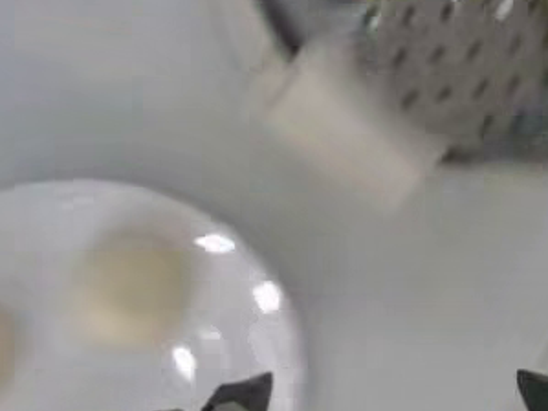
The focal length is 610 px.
depth of the point at (431, 63) (cm):
35.3
camera-to-point at (235, 162) distance (cm):
47.0
the point at (334, 182) depth (from camera) (cm):
48.8
depth reading for the point at (327, 377) (cm):
49.9
depth reading for the point at (530, 270) (cm):
53.4
